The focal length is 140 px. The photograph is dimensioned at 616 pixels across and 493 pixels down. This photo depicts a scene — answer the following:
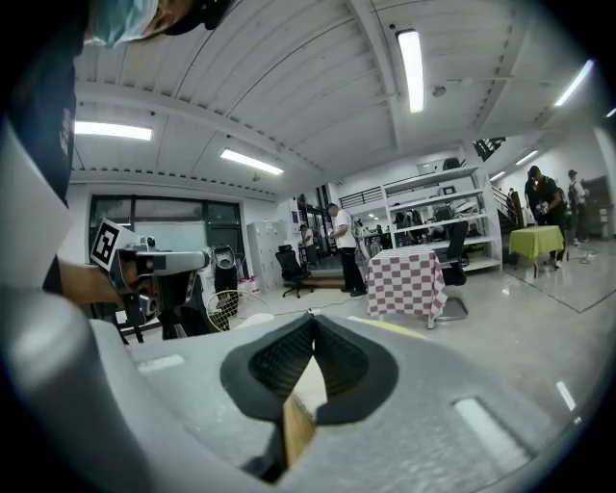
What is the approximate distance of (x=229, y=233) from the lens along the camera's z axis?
3753 millimetres

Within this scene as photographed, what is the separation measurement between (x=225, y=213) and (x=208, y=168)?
1421 millimetres

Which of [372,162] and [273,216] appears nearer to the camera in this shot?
[372,162]

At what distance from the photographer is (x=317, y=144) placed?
2.556 meters

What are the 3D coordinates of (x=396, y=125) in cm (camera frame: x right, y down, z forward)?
(141.2, -195.7, 184.3)

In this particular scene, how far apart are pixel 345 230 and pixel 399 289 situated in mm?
1341

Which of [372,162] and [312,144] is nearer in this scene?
[312,144]

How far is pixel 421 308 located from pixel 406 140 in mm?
3284

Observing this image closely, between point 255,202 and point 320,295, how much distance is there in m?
3.272

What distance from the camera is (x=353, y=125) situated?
209.6 cm

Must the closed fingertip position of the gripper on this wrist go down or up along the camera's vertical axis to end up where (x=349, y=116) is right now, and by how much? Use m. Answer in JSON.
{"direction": "up", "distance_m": 2.088}

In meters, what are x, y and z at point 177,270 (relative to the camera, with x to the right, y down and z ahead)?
(-0.177, 0.036, 0.151)

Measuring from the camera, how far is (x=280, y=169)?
2594 mm

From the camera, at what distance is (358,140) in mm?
2514

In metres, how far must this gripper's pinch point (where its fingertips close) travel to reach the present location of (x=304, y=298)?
2.854

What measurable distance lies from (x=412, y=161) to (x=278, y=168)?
765.6 centimetres

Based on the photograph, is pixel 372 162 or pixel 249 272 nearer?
pixel 372 162

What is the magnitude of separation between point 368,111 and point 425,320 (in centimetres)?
298.0

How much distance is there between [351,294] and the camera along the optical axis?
8.037 feet

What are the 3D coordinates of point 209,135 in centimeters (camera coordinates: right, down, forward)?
(-160.2, -168.8, 170.3)

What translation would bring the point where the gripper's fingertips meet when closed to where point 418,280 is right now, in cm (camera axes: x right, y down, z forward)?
(96.6, 28.8, 101.5)

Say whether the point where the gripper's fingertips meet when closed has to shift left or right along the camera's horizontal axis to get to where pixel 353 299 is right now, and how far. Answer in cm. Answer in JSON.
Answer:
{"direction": "right", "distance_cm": 71.4}

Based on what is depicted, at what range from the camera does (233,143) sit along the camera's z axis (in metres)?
2.072

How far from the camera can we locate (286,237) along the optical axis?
16.152ft

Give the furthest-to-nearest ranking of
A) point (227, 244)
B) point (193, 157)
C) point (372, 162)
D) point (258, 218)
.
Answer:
point (258, 218)
point (227, 244)
point (372, 162)
point (193, 157)

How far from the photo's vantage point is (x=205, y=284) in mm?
2736

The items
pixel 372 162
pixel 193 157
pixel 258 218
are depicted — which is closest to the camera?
pixel 193 157
